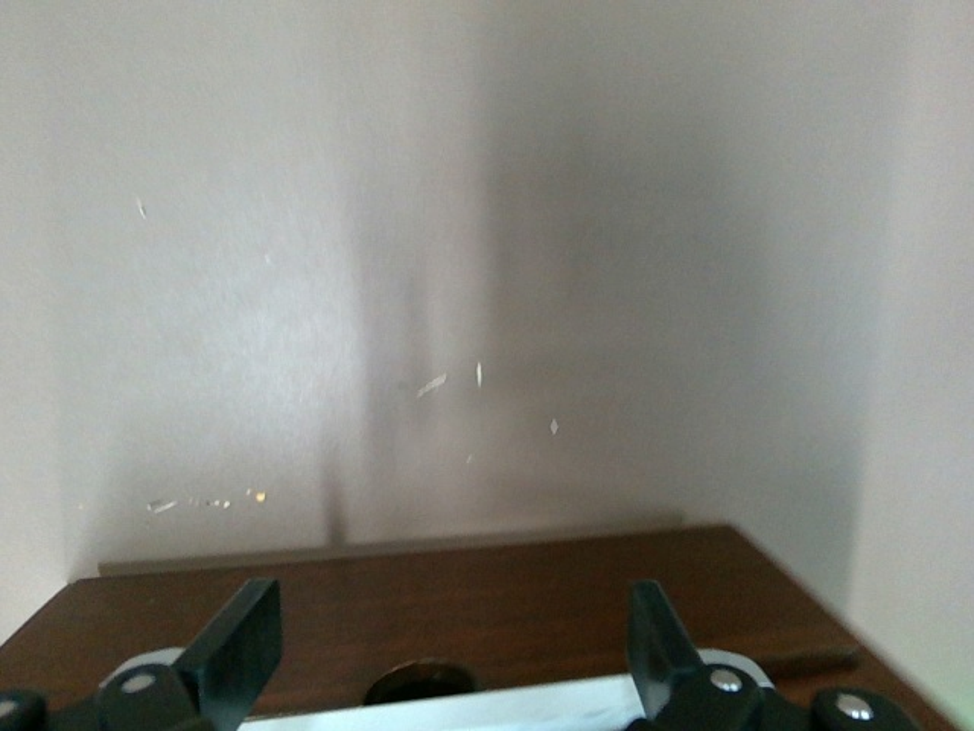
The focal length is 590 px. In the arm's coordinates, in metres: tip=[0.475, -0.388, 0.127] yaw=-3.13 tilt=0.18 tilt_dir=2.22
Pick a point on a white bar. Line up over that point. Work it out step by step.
White bar: pixel (501, 710)
Going straight down, the gripper lands at: (441, 435)
Offset right in the picture: about 0.011 m
Offset up in the picture: about -0.025 m
Picture right, in the arm's axes = (cos(yaw), sin(yaw)) = (cos(-3.13), sin(-3.13)) = (-1.000, -0.012)
Picture up, in the arm's axes = (-sin(yaw), cos(yaw)) = (0.012, -1.000)
Move = offset right * picture right + offset up * picture up = 0.011 * (-1.000, -0.012) + (-0.025) * (0.012, -1.000) = (-0.011, 0.025) m
New position = tip + move = (0.475, -0.388) + (-0.011, 0.025) = (0.464, -0.363) m
Distance to move = sqrt((-0.011)^2 + 0.025^2) = 0.027 m
Lined up to begin with (within 0.02 m)? 0.027 >= 0.02, so no
